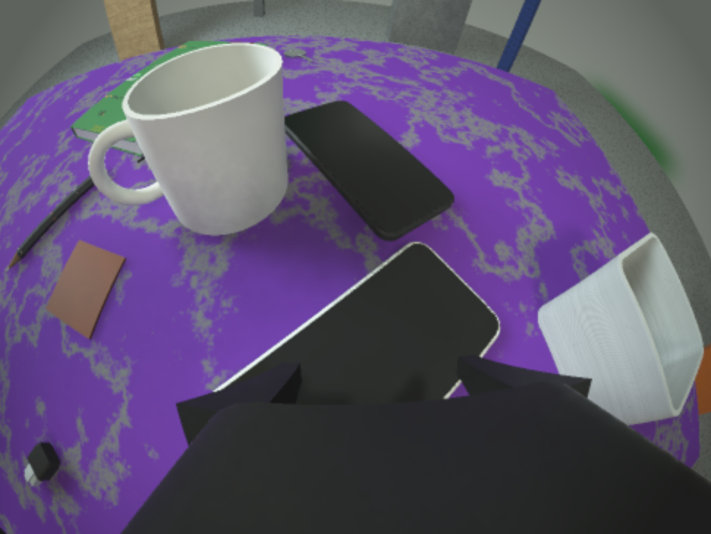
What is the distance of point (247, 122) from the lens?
0.362ft

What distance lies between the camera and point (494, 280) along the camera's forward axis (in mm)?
173

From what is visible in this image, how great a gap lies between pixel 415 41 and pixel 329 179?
269.7 cm

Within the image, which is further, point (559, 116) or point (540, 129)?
point (559, 116)

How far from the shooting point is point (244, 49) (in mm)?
128

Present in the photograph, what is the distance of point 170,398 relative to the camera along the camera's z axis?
0.117 m

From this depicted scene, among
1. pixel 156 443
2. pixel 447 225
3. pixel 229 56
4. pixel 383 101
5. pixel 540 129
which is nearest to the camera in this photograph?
pixel 156 443

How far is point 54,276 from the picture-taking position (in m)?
0.130

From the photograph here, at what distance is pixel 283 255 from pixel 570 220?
24.8 centimetres

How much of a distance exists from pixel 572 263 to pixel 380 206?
0.165m

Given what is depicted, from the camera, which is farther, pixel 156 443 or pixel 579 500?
pixel 156 443

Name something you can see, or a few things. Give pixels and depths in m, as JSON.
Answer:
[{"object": "bin", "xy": [620, 338], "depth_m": 0.101}, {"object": "mug", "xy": [208, 143], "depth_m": 0.106}, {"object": "phone", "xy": [387, 336], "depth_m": 0.140}, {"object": "key", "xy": [296, 55], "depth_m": 0.288}, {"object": "pencil", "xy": [52, 220], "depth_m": 0.143}, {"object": "tile", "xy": [85, 286], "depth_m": 0.131}]

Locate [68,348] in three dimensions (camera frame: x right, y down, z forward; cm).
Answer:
(-18.0, 5.2, 11.3)

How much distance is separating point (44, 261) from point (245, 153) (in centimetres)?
19.8

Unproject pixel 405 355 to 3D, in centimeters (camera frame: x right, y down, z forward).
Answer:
(2.4, 4.3, 13.6)

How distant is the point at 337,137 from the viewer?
8.09 inches

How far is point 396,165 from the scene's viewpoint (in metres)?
0.198

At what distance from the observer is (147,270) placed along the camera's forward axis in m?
0.146
